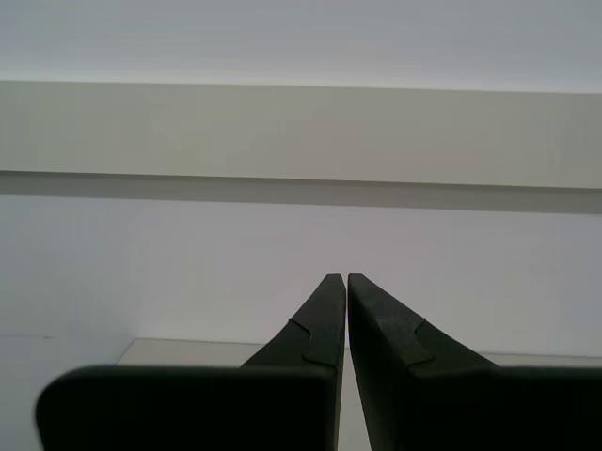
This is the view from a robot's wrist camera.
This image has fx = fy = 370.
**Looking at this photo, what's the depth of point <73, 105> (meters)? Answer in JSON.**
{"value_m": 0.459}

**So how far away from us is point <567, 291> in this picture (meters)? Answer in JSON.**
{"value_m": 0.577}

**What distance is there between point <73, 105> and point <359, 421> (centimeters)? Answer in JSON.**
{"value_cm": 53.9}

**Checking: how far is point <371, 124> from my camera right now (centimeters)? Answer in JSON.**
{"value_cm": 46.1}

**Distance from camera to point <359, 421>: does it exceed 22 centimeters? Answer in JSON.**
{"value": true}

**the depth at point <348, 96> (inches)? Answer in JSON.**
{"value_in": 17.7}

